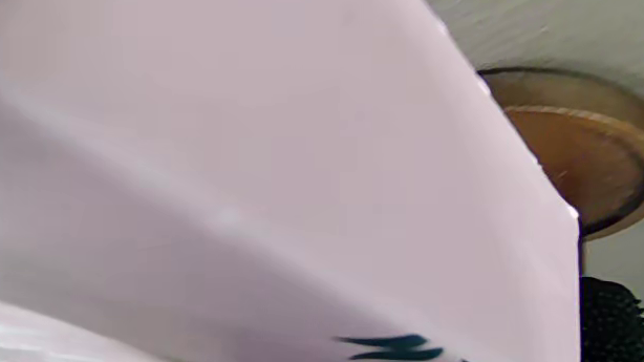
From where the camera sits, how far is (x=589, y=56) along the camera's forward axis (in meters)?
0.19

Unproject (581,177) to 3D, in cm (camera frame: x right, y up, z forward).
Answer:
(9.8, 0.0, 22.7)

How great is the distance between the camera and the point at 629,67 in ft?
0.64

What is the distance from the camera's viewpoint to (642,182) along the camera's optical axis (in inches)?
8.79

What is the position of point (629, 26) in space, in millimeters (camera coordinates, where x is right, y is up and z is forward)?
(89, 44, 180)

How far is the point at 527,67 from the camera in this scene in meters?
0.20

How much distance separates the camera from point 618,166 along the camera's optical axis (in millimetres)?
217

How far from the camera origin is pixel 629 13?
6.93 inches

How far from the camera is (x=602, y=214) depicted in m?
0.25

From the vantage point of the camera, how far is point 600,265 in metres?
0.35

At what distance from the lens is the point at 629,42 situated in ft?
0.61
